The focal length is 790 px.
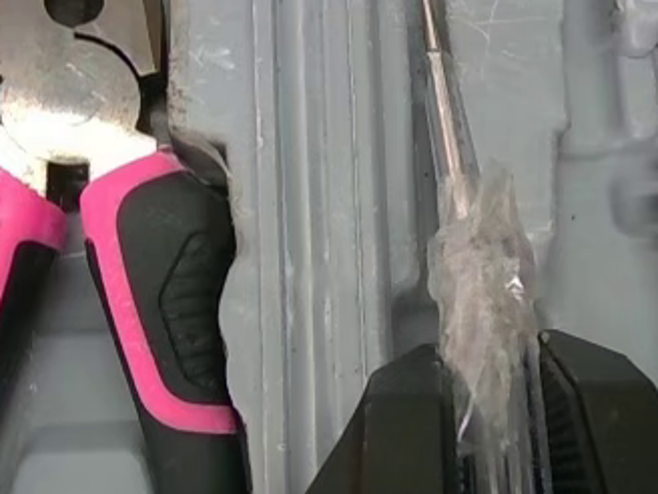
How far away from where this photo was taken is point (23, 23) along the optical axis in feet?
0.441

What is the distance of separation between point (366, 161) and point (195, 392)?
1.74 inches

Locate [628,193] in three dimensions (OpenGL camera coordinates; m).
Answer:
(0.052, 0.009, -0.132)

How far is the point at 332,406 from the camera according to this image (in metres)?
0.117

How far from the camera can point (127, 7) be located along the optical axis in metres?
0.136

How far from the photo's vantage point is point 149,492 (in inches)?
4.88

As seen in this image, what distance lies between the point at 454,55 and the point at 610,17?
3.2 centimetres

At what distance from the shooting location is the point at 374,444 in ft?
0.239

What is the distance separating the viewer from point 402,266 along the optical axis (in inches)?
4.93

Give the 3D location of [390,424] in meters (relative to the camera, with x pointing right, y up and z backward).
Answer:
(0.006, -0.017, -0.076)

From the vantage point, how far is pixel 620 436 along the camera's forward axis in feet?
0.225

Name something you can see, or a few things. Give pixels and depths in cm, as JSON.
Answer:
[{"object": "thin screwdriver", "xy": [446, 127], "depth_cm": 12.2}, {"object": "pink-handled pliers", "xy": [65, 37], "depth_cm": 13.4}]

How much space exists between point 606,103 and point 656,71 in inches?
0.45

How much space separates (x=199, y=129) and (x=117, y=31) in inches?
0.83

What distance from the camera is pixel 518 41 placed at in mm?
133
